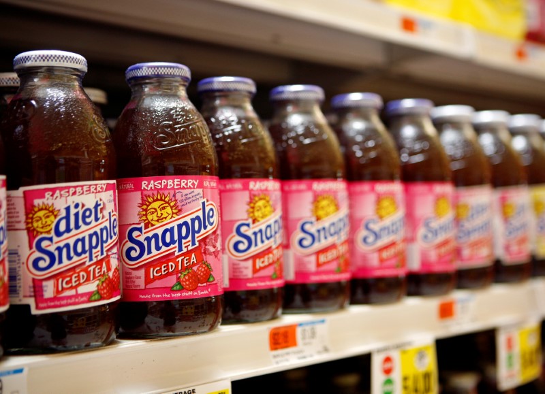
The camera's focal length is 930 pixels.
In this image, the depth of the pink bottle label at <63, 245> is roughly 550 millimeters.
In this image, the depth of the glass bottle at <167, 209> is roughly 589 millimeters.
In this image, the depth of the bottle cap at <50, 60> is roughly 564 millimeters.
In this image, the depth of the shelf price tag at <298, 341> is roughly 648 millimeters.
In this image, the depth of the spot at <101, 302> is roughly 559 millimeters.
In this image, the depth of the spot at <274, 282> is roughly 653 millimeters.
